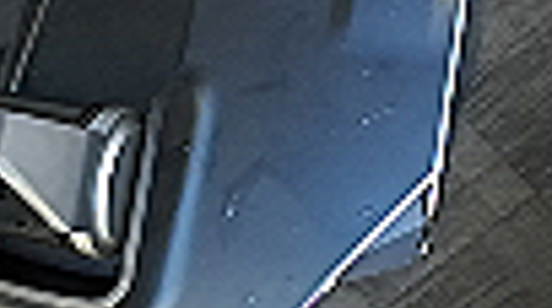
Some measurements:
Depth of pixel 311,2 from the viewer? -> around 424 millimeters
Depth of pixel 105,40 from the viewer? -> around 452 millimeters
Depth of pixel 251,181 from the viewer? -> around 404 millimeters
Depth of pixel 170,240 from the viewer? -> around 401 millimeters
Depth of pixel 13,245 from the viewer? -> around 427 millimeters
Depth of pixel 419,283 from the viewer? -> around 675 millimeters
